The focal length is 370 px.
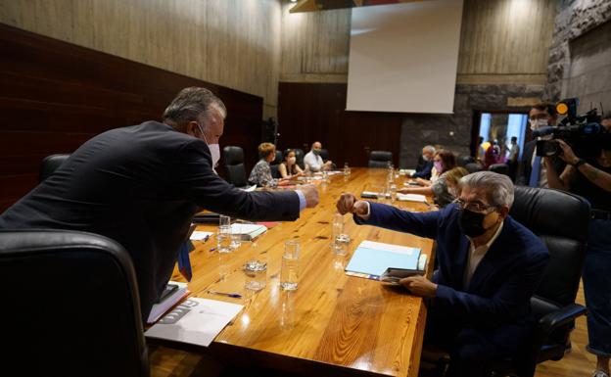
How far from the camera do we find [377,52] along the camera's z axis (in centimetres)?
878

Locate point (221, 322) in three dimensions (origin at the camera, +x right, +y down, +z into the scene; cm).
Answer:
(-26, 41, 116)

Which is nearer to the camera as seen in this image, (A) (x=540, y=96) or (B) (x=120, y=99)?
(B) (x=120, y=99)

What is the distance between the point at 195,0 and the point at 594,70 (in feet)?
21.1

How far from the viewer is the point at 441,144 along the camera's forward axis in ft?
28.8

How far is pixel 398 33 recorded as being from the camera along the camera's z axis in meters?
8.62

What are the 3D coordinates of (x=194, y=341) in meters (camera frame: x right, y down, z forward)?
(-0.31, 0.43, 1.05)

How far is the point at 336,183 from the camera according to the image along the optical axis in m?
4.73

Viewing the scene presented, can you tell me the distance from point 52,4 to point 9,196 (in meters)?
2.13

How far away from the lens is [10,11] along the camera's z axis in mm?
3666

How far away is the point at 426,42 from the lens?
838 centimetres

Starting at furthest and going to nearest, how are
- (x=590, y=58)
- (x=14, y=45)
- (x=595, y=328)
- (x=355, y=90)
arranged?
1. (x=355, y=90)
2. (x=590, y=58)
3. (x=14, y=45)
4. (x=595, y=328)

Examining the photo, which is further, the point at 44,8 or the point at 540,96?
the point at 540,96

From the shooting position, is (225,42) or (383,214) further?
(225,42)

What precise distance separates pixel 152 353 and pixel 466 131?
27.0 feet

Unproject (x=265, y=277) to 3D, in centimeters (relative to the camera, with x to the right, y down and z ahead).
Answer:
(-16, 36, 152)

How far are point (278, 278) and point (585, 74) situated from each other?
644 centimetres

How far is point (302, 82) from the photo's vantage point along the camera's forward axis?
9766 mm

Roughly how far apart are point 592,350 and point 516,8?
8.16m

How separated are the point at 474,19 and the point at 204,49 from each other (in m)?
5.99

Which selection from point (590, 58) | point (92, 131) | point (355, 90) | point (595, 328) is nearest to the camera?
point (595, 328)

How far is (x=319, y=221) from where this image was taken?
2.59 m

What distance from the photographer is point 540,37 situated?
8023mm
